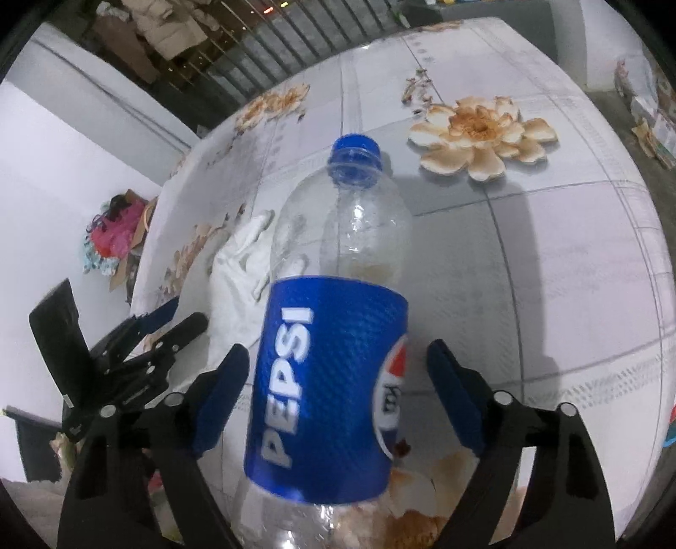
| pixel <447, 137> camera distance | 6 inches. |
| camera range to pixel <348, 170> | 4 inches. |
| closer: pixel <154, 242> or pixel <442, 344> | Pixel <442, 344>. |
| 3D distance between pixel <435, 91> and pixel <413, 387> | 9 inches. |
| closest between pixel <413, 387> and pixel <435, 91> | Pixel <413, 387>. |
